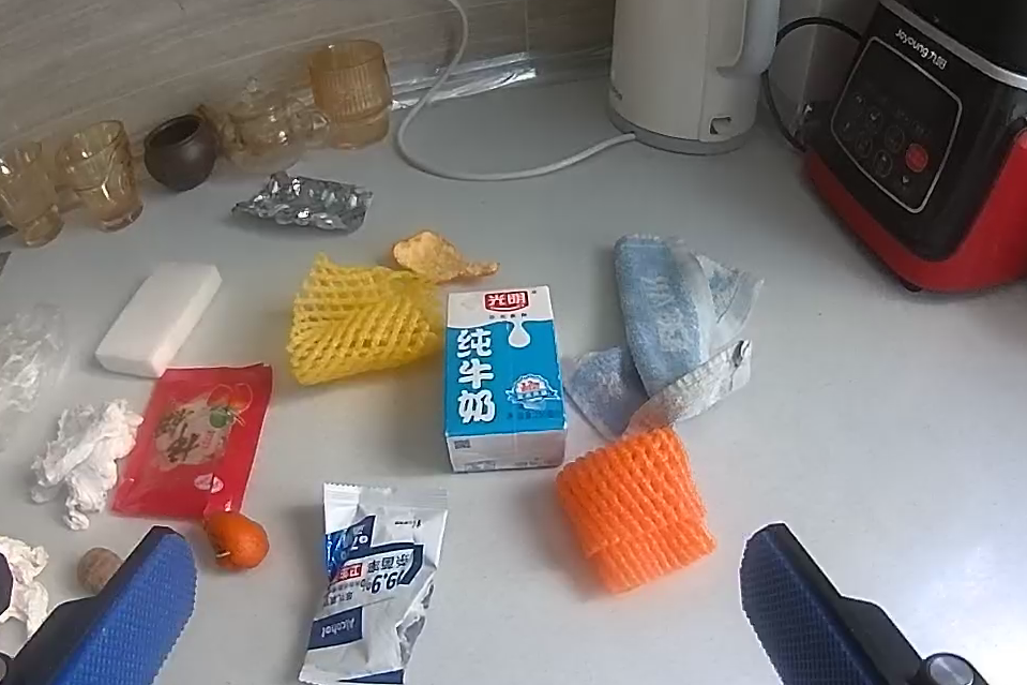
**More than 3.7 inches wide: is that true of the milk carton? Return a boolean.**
false

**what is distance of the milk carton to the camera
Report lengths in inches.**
~14.1 inches

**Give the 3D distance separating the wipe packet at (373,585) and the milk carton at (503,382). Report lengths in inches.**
~5.1 inches

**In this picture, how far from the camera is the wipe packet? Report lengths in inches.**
~12.0 inches

